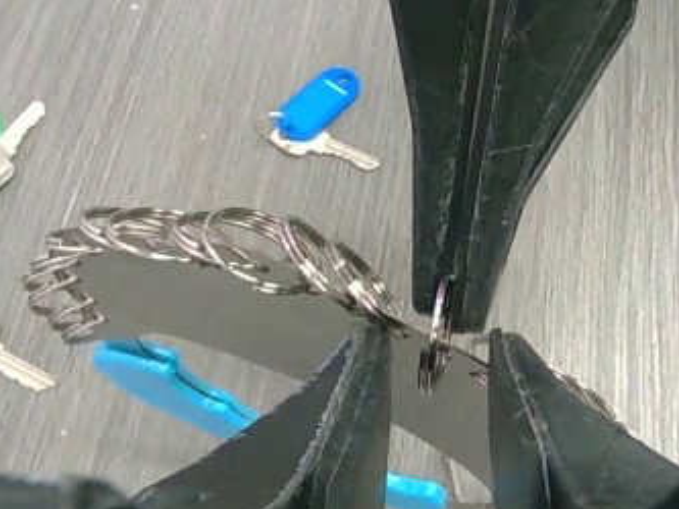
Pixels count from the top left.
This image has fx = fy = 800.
Estimate the distance between the camera and the blue key.
Answer: 38.6 cm
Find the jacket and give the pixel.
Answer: not in frame
